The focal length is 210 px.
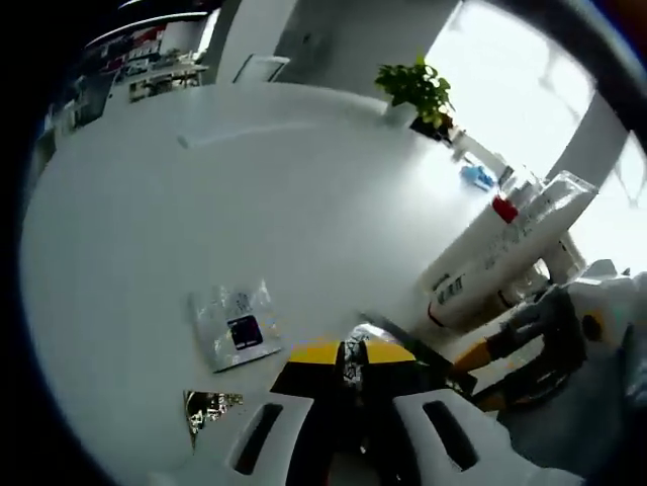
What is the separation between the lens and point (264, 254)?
0.183 meters

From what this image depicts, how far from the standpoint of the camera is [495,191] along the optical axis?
31.91 inches

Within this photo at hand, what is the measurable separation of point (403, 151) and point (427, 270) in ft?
1.489

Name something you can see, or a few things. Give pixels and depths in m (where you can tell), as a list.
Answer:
- potted plant [413, 86]: 0.677 m
- clear sachet [239, 326]
- round white table [202, 203]: 0.191 m

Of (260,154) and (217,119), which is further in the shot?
(217,119)

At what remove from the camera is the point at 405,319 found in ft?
0.628

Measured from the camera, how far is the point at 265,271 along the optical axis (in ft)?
0.566

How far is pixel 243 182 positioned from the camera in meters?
0.233

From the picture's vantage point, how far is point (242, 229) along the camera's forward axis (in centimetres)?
19.0

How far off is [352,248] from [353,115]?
0.640 meters

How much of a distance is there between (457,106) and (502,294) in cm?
234.3

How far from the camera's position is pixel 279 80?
7.270 feet

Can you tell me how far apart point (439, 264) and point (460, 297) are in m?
0.071

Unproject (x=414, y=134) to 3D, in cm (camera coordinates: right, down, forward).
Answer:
(32.2, -53.0, 85.1)

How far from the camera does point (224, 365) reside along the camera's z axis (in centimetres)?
11.3

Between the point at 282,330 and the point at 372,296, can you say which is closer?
the point at 282,330

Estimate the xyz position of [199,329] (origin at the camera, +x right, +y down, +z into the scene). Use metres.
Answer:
(-0.105, 0.058, 0.120)

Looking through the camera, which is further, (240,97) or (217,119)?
(240,97)
